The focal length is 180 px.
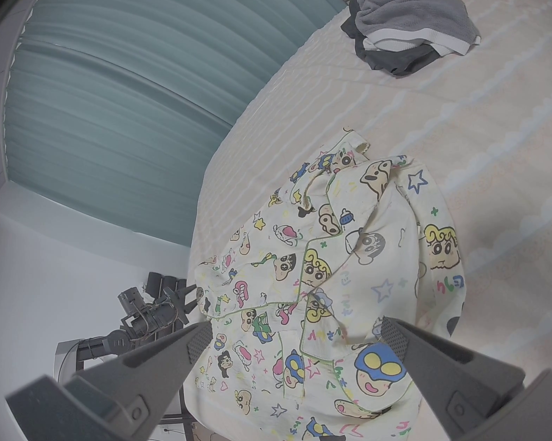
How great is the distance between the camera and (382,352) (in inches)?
4.14

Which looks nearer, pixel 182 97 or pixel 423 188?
pixel 423 188

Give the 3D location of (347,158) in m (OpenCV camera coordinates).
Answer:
(0.091, -0.081, 0.220)

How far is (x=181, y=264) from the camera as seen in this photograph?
2.16 metres

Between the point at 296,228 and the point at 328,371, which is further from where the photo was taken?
the point at 296,228

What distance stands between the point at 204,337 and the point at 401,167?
237mm

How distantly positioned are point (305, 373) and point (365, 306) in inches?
4.35

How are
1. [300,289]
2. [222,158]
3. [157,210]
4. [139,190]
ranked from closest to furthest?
1. [300,289]
2. [222,158]
3. [139,190]
4. [157,210]

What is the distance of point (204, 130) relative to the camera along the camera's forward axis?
135.3 centimetres

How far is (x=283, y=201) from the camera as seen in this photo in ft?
1.06

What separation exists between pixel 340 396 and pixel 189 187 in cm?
194.2

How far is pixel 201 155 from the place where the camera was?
1.52 m

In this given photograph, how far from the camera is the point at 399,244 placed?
0.15m

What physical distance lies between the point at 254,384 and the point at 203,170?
171.8 cm

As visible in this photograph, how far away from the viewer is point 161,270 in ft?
6.31

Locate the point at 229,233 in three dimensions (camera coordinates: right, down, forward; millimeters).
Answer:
(-128, 37, 499)

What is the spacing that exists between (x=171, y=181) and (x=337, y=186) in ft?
6.05

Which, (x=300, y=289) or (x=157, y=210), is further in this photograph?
(x=157, y=210)

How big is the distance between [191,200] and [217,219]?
1443mm

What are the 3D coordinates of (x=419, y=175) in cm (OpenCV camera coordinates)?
(15.0, -5.0, 15.6)

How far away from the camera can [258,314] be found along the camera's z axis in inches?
10.92

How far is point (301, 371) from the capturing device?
176 millimetres

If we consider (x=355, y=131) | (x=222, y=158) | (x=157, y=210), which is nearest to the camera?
(x=355, y=131)
